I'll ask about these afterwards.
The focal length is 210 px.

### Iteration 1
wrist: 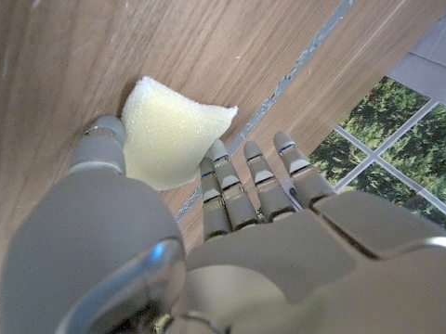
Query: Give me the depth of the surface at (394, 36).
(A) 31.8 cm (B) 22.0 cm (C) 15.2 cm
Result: (A) 31.8 cm
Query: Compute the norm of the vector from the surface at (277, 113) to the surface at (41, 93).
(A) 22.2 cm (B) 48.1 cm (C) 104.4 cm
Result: (A) 22.2 cm
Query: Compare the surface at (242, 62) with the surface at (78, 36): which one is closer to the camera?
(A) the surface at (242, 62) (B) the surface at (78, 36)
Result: (B) the surface at (78, 36)
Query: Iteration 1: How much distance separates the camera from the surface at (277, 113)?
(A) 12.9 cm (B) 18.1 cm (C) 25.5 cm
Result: (C) 25.5 cm
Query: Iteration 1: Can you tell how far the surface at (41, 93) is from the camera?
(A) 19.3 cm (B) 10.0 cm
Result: (B) 10.0 cm

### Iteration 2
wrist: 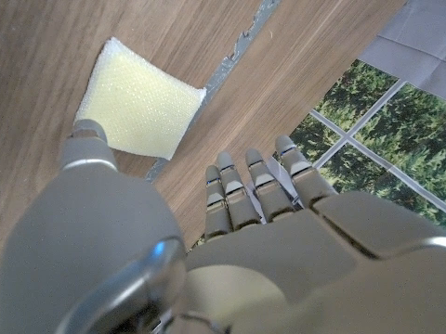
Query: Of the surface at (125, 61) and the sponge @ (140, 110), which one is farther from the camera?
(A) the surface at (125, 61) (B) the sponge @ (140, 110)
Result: (B) the sponge @ (140, 110)
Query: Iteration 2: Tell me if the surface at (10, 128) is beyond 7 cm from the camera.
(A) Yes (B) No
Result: (A) Yes
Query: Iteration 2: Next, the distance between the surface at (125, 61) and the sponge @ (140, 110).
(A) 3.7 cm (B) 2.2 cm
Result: (A) 3.7 cm
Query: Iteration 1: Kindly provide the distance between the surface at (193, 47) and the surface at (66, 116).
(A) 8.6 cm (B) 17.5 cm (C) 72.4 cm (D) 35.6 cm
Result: (A) 8.6 cm
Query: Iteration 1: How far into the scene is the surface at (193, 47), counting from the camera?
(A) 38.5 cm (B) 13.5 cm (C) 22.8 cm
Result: (B) 13.5 cm
